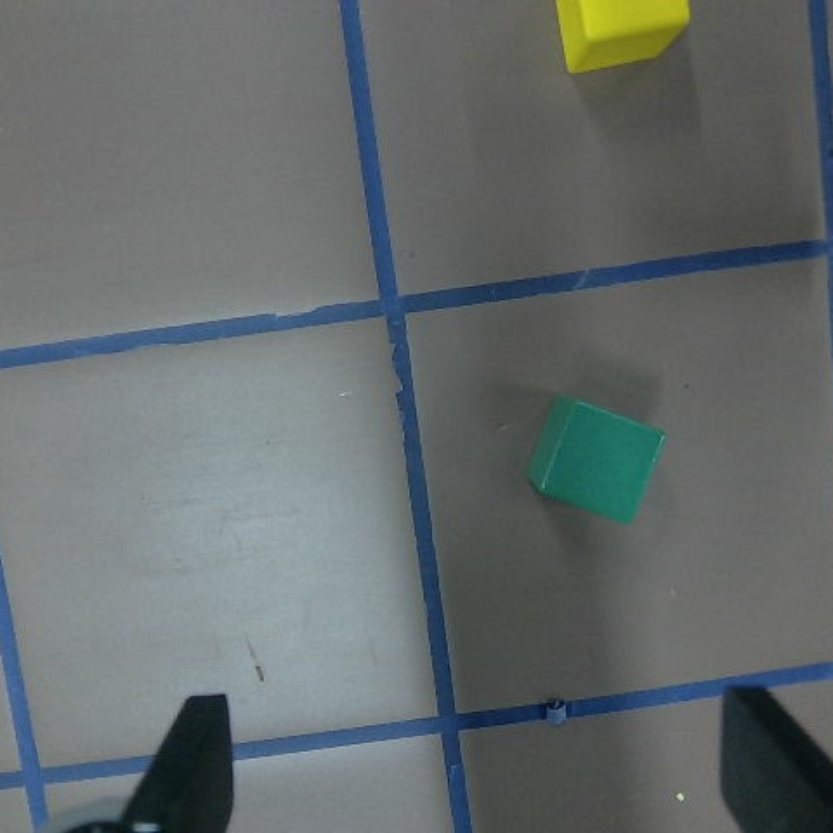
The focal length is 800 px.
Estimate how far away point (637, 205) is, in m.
0.430
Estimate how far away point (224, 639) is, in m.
0.454
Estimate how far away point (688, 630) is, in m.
0.455
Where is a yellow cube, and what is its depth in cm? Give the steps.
Position in the image: (604, 33)
Edges: (563, 36), (677, 36)
Apparent size = 677 - 563 = 114 px
Real size: about 5.5 cm
Depth = focal length * real size / apparent size = 800 * 5.5 / 114 = 38.6 cm
